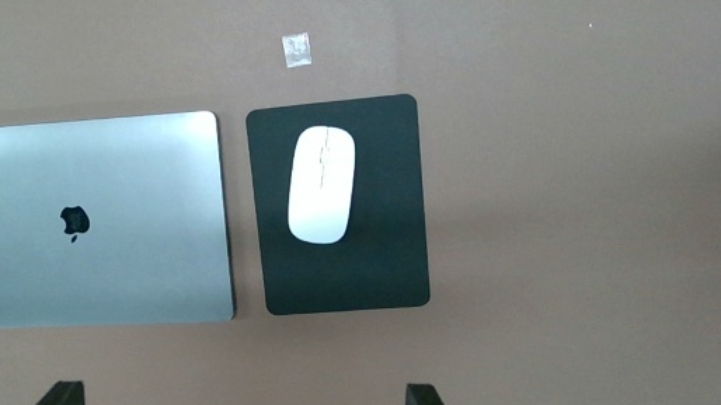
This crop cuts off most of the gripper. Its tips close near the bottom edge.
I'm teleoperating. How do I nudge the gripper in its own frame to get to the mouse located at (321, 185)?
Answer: Right: 4.8 centimetres, up: 3.7 centimetres and forward: 34.9 centimetres.
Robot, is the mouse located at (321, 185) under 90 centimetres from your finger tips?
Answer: Yes.
